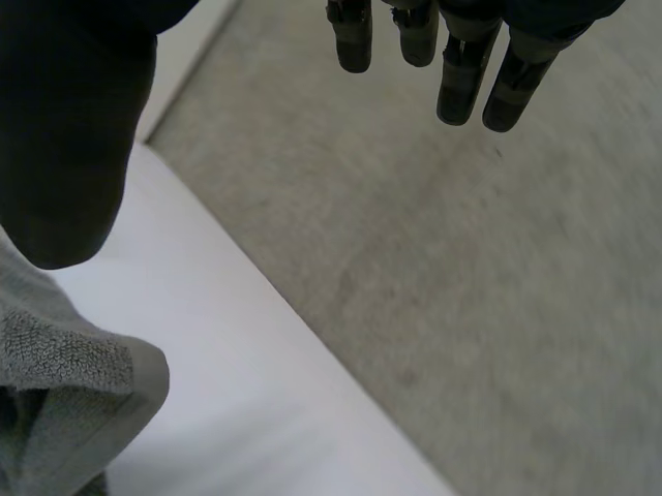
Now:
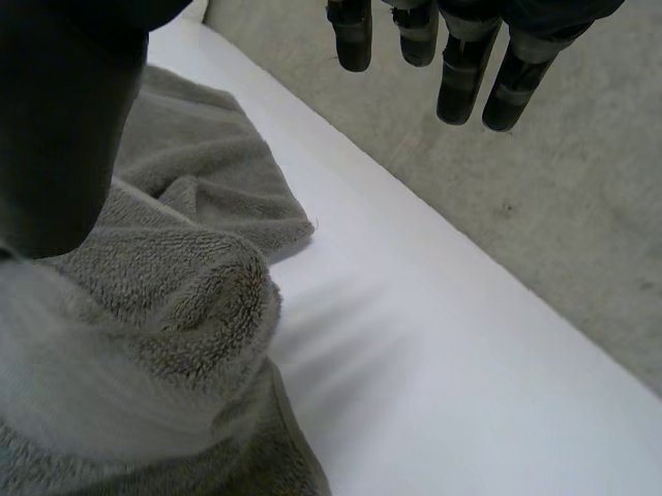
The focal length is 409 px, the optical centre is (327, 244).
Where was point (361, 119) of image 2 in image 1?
[283, 264]
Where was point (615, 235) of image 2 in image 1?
[504, 418]
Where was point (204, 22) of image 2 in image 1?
[148, 142]
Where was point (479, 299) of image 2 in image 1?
[372, 482]
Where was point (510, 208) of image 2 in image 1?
[412, 375]
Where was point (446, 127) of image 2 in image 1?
[360, 288]
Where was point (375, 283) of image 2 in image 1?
[261, 475]
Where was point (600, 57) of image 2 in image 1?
[491, 255]
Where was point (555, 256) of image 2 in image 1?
[451, 431]
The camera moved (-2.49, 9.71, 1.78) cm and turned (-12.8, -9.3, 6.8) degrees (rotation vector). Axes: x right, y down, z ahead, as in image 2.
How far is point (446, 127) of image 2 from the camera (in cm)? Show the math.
Same point in image 1: (360, 288)
Lens distortion: small
Corrected for the turn = (360, 288) rotated by (12.8, 9.3, -6.8) degrees = (428, 188)
Shift in y = 188 − 127 = 61 px
Pixels from centre = 188 − 244 = -56 px
Depth = (focal length × move down − pixels from centre × move ahead) / shift = (409 × 9.71 − (-56) × 1.78) / 61 = (3971.39 − (-99.68)) / 61 = 4071.07 / 61 = 66.7 cm
